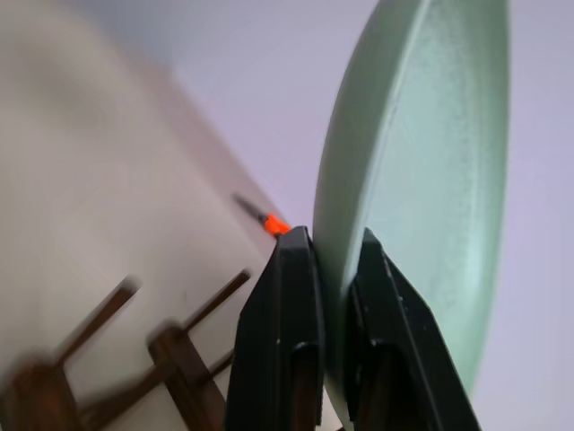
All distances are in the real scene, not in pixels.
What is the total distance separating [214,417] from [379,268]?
0.769 ft

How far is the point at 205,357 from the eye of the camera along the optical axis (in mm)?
301

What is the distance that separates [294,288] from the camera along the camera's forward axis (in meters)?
0.066

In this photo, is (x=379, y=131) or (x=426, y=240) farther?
(x=426, y=240)

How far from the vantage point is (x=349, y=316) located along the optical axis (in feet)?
0.222

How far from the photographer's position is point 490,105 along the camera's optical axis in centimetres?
18.7

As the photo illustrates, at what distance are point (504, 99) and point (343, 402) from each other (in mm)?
188

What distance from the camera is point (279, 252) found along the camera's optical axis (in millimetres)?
77

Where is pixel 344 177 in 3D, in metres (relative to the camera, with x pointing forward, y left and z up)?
(0.070, -0.012, 0.007)

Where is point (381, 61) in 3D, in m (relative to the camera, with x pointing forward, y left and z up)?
(0.070, -0.020, 0.030)

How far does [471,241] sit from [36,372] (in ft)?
0.848

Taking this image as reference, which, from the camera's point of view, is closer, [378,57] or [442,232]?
[378,57]

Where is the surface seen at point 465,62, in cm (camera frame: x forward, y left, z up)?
(16.3, -8.5, 7.1)

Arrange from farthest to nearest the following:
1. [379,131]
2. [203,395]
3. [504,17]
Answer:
[203,395], [504,17], [379,131]

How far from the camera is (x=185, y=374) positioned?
259 millimetres

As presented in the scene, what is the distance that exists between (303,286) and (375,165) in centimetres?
2.6

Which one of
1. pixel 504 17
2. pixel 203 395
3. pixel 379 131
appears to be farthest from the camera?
pixel 203 395

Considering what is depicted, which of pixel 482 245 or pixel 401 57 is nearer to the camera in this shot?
pixel 401 57

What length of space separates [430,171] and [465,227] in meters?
0.059

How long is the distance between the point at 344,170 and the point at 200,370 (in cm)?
25.3

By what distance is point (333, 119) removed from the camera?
7.9cm

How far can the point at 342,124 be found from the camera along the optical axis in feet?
0.243

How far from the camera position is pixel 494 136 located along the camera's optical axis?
0.650 feet
